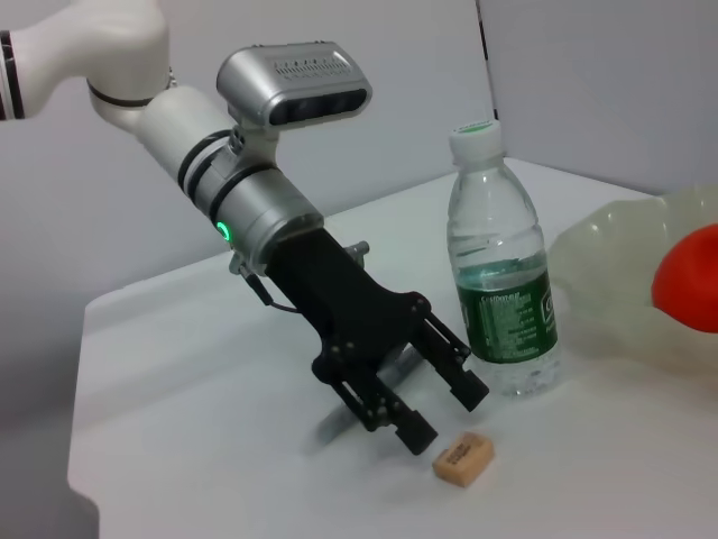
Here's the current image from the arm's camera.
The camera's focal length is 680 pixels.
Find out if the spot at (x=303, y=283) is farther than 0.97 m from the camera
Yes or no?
No.
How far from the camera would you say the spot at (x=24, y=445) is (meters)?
The spot at (x=24, y=445) sits about 0.883 m away.
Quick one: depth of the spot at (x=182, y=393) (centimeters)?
Close to 56.9 cm.
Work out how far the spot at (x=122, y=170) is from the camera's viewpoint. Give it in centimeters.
82.8 cm, roughly.
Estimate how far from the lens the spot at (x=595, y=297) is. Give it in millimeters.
Maybe 503 mm.
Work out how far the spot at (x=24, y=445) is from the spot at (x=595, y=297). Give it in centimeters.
Somewhere around 74.6 cm.
